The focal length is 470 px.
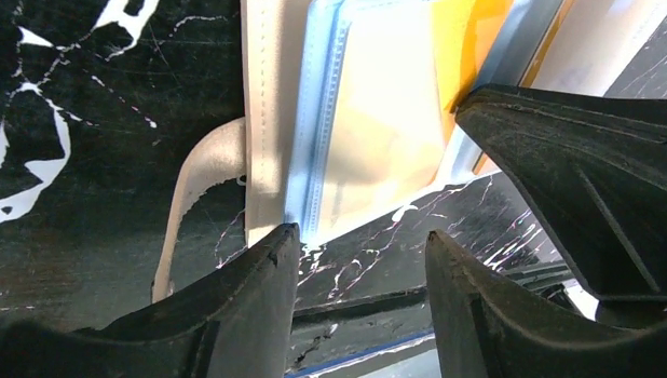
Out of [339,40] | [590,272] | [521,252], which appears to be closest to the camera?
[339,40]

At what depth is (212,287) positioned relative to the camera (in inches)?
3.74

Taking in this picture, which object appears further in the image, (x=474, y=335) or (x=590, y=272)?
(x=590, y=272)

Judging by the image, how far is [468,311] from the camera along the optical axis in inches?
3.32

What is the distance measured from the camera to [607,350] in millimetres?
41

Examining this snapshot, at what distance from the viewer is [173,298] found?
0.090 metres

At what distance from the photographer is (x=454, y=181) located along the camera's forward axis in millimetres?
188

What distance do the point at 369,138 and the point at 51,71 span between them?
79mm

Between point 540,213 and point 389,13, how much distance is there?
8.5 centimetres

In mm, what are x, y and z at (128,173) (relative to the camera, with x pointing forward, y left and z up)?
(115, 49, 4)

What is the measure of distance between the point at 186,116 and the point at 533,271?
0.437 m

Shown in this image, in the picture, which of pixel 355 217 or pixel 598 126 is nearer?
pixel 598 126

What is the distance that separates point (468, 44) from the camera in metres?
0.125

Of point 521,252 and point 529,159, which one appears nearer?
point 529,159

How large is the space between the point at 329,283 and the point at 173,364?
0.573ft

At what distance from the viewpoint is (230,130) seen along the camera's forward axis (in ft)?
0.384

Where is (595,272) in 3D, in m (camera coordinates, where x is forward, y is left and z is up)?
(0.150, -0.087, -0.028)

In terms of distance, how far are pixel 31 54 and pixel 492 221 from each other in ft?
0.812

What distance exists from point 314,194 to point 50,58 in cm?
7.9

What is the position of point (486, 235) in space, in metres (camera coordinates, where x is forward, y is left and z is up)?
(0.291, -0.097, -0.030)

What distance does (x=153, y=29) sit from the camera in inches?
3.51

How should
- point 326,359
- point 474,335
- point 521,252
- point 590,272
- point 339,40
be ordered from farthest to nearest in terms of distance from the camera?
point 521,252, point 326,359, point 590,272, point 339,40, point 474,335

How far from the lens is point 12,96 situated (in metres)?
0.088
